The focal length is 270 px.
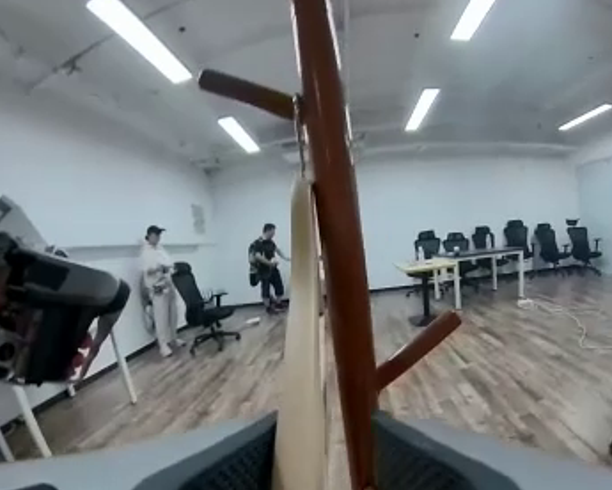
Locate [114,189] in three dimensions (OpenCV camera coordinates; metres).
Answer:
(-2.374, -0.742, 3.000)

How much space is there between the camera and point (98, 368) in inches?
94.03

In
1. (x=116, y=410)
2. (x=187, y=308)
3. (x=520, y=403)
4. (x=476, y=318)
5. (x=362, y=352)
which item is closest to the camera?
(x=362, y=352)

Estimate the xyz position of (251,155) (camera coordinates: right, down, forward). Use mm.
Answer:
(-1096, -1788, 5267)

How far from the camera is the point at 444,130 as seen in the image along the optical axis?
459.7 centimetres

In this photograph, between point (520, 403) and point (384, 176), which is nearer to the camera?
point (520, 403)

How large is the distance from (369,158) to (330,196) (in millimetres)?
5288

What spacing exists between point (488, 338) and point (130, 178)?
4598mm

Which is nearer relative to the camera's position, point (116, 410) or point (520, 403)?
point (520, 403)

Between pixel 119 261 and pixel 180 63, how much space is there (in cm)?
233.5

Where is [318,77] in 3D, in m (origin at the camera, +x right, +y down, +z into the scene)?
(0.007, -0.124, 0.185)

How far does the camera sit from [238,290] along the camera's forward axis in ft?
17.55

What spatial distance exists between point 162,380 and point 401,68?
475.1cm

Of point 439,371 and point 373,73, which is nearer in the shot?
point 439,371

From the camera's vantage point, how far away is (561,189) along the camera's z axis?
438.1 cm

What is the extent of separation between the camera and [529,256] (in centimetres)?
434.5

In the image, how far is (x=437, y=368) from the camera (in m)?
1.79

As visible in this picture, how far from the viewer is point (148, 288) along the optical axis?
313.0 cm

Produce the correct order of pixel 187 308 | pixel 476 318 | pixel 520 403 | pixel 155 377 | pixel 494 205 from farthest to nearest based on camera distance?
1. pixel 494 205
2. pixel 187 308
3. pixel 476 318
4. pixel 155 377
5. pixel 520 403

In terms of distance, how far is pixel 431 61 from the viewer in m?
3.13

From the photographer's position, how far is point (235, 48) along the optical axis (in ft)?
8.72

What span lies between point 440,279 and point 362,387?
4560 mm

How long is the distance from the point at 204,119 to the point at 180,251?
213.4cm
